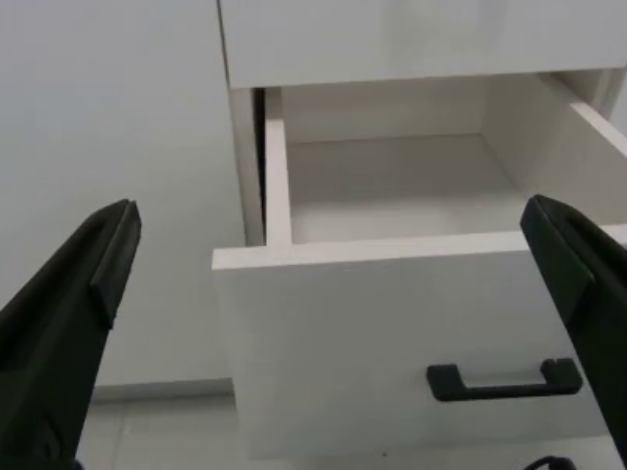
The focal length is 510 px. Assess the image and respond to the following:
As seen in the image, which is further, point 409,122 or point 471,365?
point 409,122

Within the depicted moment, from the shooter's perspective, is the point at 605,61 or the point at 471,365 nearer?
the point at 471,365

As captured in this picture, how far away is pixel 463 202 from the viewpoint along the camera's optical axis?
2.098 feet

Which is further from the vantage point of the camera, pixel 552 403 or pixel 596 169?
pixel 596 169

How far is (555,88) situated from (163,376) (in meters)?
0.623

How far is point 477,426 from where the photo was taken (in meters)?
0.399

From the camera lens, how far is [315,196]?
2.148 feet

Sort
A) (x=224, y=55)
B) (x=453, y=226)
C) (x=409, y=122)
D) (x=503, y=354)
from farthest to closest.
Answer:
(x=409, y=122), (x=453, y=226), (x=224, y=55), (x=503, y=354)

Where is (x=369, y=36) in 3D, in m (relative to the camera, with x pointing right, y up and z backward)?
(0.049, 0.177, -0.467)

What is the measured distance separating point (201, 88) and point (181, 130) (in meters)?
0.049

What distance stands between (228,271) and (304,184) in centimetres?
41.3

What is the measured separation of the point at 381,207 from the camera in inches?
25.02

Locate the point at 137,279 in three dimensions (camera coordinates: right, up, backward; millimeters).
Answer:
(-215, -55, -620)

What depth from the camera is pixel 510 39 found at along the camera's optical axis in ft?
1.579

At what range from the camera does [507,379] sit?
35.8 cm

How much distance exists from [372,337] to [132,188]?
1.125 ft

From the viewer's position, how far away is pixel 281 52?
470 millimetres

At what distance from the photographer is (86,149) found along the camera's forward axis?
0.515 m

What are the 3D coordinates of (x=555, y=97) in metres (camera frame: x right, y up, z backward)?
(0.257, 0.145, -0.558)

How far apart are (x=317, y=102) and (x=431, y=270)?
0.480 m

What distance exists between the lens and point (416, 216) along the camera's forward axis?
618 mm

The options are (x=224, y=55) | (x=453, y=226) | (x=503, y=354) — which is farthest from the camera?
(x=453, y=226)

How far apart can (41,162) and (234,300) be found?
0.349 meters
